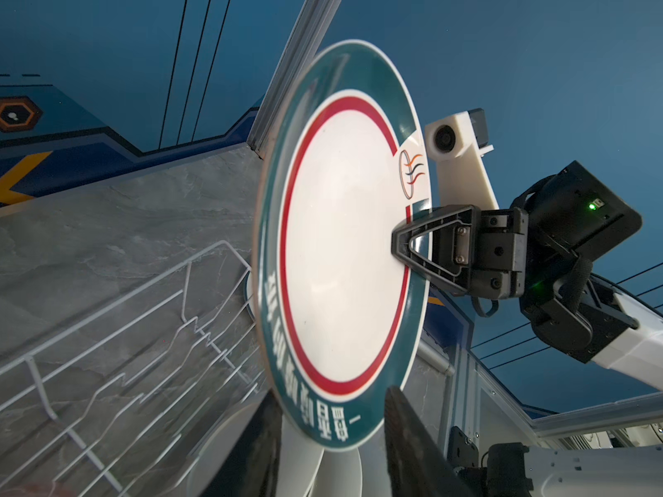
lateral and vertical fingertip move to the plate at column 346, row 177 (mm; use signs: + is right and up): (7, 53)
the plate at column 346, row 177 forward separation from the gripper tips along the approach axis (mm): 78
